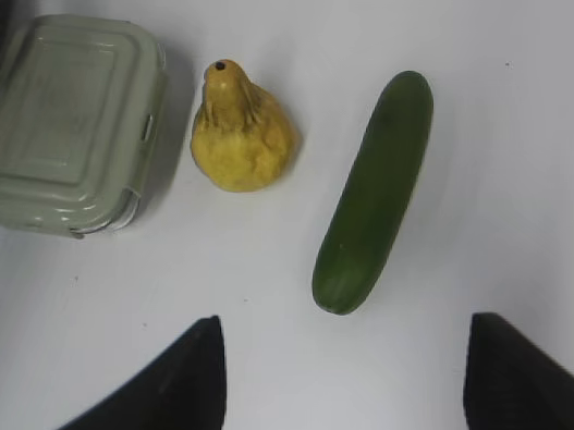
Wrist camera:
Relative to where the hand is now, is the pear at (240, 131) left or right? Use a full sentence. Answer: The lateral correction needed for the pear at (240, 131) is to the left.
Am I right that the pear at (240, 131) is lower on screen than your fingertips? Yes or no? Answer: No.
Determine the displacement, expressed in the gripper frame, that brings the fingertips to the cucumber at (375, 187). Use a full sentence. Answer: Using the gripper's own axes, the move from the fingertips to the cucumber at (375, 187) is 0.023 meters right, 0.037 meters down and 0.227 meters forward.
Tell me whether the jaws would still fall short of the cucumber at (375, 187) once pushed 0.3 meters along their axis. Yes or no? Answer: no
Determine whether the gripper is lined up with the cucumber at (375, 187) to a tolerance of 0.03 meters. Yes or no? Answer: no
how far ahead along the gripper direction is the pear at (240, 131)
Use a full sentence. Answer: The along-axis distance from the fingertips to the pear at (240, 131) works out to 0.229 meters.
